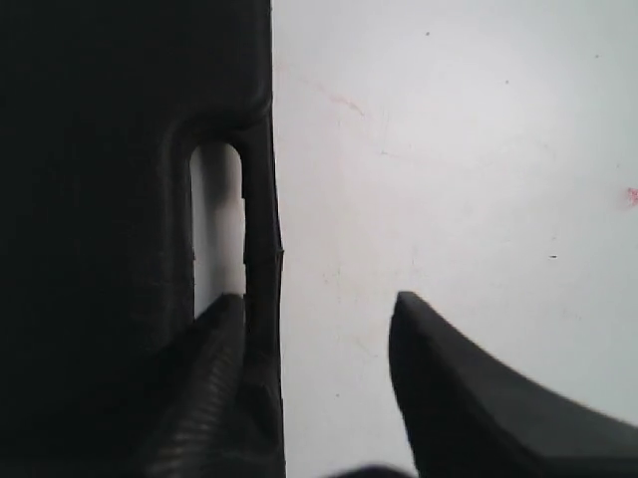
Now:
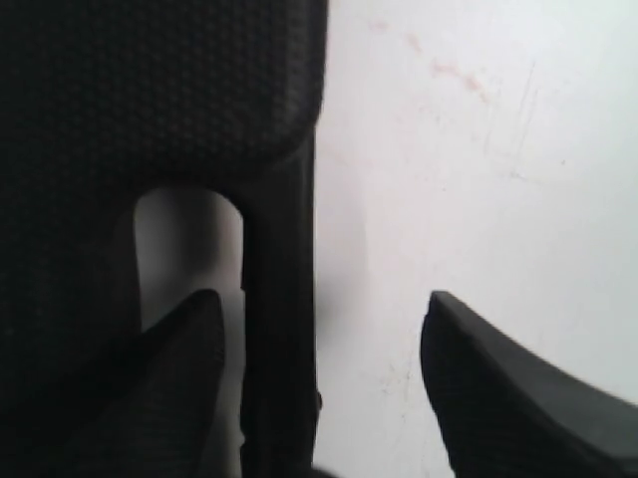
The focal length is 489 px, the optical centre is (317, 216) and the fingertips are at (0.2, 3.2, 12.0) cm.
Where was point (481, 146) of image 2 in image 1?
[364, 138]
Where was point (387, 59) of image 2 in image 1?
[308, 95]
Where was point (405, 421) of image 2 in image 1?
[340, 302]
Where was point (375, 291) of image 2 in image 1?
[313, 220]
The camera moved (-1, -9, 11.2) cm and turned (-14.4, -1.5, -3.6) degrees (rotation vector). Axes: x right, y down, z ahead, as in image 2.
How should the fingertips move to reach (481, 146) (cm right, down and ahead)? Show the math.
Same point in image 1: (364, 138)
Lens distortion: small
With the camera's turn undone = (364, 138) rotated by (14.4, 1.5, 3.6) degrees = (390, 7)
Parallax in y = 7 - 146 = -139 px
Pixels from centre = 7 - 216 = -209 px
Depth = (focal length * move down - pixels from centre * move ahead) / parallax = (489 * (-9) - (-209) * 11.2) / (-139) = (-4401 - (-2340.8)) / (-139) = -2060.2 / (-139) = 14.8 cm
Right of the camera = (x - centre x) * depth / focal length = (481 - 317) * 14.8 / 489 = 5.0 cm
Down from the camera = (y - centre y) * depth / focal length = (146 - 216) * 14.8 / 489 = -2.1 cm
From the fingertips = (right, down, depth) - fingertips = (5.0, -2.1, 14.8) - (0.2, 3.2, 12.0) = (4.8, -5.3, 2.8) cm
Is that point where the fingertips would close? no
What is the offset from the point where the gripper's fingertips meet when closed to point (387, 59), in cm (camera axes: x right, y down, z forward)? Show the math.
Same point in image 1: (308, 95)
Lens distortion: small
With the camera's turn undone = (308, 95) rotated by (14.4, 1.5, 3.6) degrees = (333, -47)
Parallax in y = -47 - 59 = -106 px
Pixels from centre = -47 - 216 = -263 px
Depth = (focal length * move down - pixels from centre * move ahead) / parallax = (489 * (-9) - (-263) * 11.2) / (-106) = (-4401 - (-2945.6)) / (-106) = -1455.4 / (-106) = 13.7 cm
Right of the camera = (x - centre x) * depth / focal length = (387 - 317) * 13.7 / 489 = 2.0 cm
Down from the camera = (y - centre y) * depth / focal length = (59 - 216) * 13.7 / 489 = -4.4 cm
From the fingertips = (right, down, depth) - fingertips = (2.0, -4.4, 13.7) - (0.2, 3.2, 12.0) = (1.8, -7.6, 1.7) cm
Is that point where the fingertips would close? no
